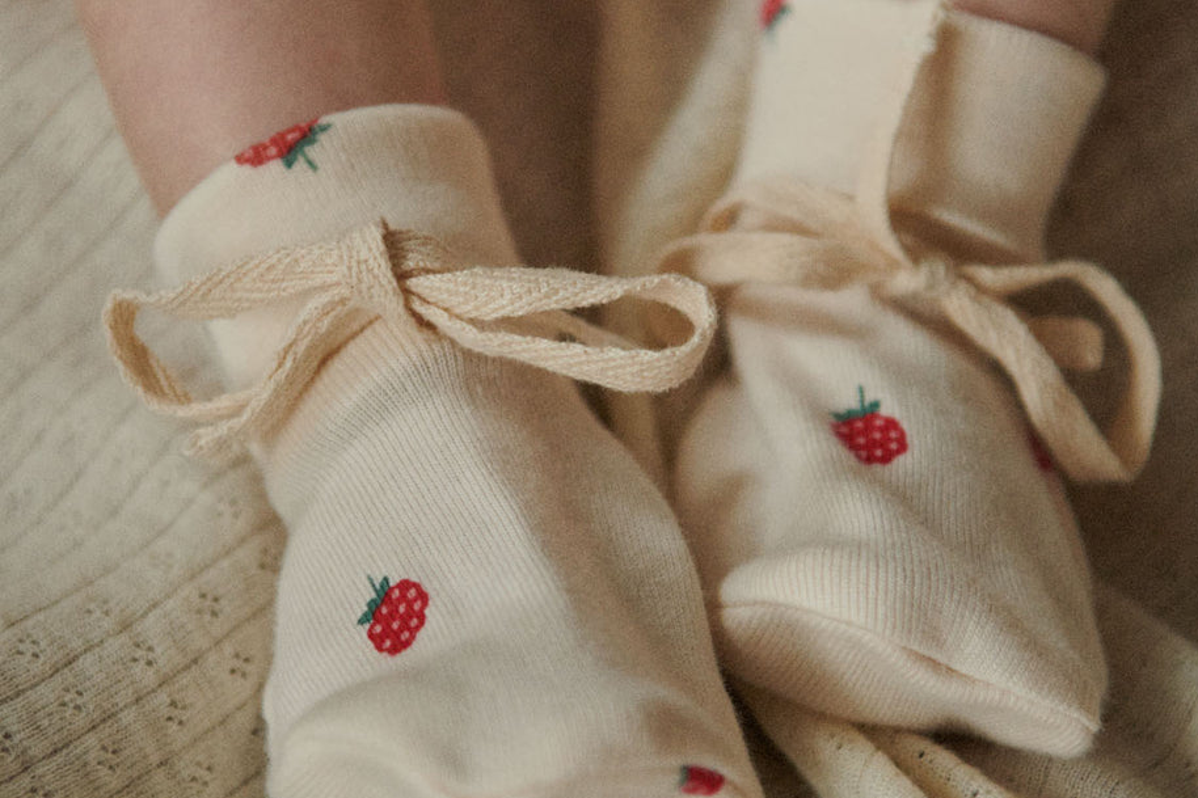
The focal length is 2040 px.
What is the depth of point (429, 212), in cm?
25.7
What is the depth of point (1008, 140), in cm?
28.1
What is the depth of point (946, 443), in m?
0.258
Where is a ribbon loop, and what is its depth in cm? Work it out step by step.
Pixel: (409, 302)
Endpoints: (108, 336), (714, 311)
Span in the image = √((714 − 108)² + (336 − 311)²) = 607 px
True span ≈ 7.3 cm
Distance from the camera = focal length × true span ÷ span in the image = 2040 × 7.3 ÷ 607 = 24.5 cm
